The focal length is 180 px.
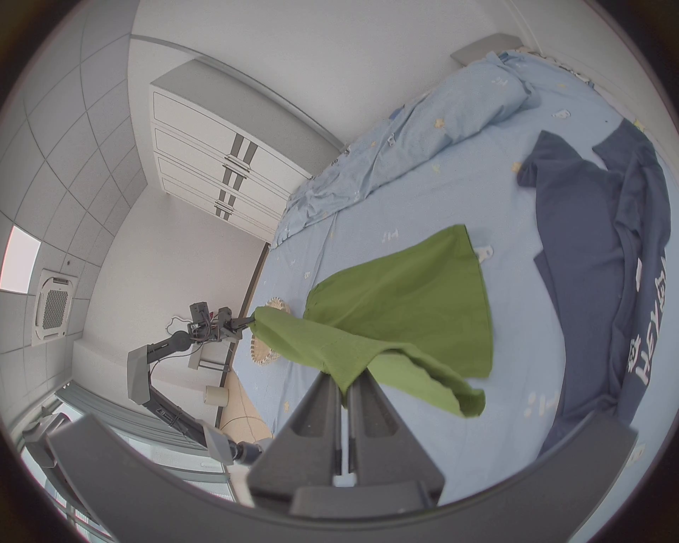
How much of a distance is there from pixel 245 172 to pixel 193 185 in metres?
0.850

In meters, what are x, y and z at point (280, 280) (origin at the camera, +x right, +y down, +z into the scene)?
(-0.314, 0.043, 0.967)

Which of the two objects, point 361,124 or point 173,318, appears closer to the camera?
point 361,124

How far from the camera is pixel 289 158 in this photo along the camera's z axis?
1186mm

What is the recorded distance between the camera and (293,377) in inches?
20.99

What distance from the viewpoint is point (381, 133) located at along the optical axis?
619 millimetres

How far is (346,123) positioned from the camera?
1.284 meters

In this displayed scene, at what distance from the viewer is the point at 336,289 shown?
51.8cm

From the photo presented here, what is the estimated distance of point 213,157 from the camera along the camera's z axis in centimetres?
121.4

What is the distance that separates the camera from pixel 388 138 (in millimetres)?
542

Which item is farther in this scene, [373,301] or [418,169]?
[418,169]

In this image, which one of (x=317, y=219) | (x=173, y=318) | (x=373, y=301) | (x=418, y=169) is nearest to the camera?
(x=373, y=301)

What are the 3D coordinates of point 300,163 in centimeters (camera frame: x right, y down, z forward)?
(-28.8, -81.9, 124.1)

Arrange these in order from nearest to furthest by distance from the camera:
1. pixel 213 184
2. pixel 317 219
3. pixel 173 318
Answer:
pixel 317 219 < pixel 213 184 < pixel 173 318

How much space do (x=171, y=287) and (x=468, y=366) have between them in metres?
3.687

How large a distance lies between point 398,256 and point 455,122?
0.409 metres

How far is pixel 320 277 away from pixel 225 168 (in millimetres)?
1484

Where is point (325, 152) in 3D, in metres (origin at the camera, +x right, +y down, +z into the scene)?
(-0.120, -1.034, 1.409)

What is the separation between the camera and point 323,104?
114.7cm

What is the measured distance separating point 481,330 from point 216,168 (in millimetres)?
1999

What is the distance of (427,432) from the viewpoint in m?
0.213

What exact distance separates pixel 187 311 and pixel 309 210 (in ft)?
10.006

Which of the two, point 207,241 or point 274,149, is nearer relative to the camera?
point 274,149
